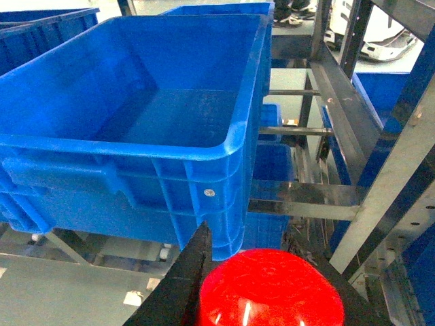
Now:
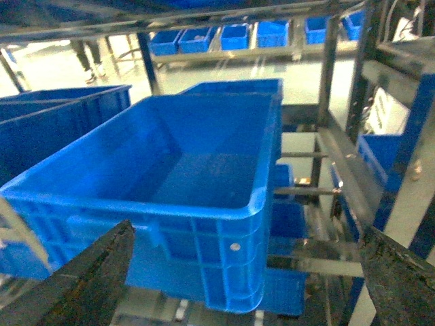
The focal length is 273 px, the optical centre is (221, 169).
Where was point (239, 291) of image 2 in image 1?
[216, 239]
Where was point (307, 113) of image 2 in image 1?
[299, 46]
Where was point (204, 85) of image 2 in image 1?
[184, 8]
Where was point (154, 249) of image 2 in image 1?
[114, 196]
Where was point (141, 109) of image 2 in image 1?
[105, 33]
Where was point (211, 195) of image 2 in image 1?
[190, 135]
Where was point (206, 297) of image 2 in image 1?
[180, 245]
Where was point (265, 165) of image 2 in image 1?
[247, 98]
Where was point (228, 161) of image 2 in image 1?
[209, 97]
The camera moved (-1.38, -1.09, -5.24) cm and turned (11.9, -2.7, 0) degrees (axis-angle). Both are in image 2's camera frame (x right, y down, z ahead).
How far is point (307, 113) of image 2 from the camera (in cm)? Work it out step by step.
Match in image 1: (299, 46)
Lens distortion: small
With the camera's turn undone = (299, 46) rotated by (-11.9, 2.7, 0) degrees = (307, 108)
Parallax in y = 108 - 113 = -5 px, too small to triangulate
Estimated depth: about 103.1 cm
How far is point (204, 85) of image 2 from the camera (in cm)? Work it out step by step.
Match in image 1: (184, 8)
Lens distortion: small
With the camera's turn undone = (184, 8) rotated by (-11.9, 2.7, 0) degrees = (200, 78)
Parallax in y = 78 - 85 = -7 px, too small to triangulate
Estimated depth: about 106.3 cm
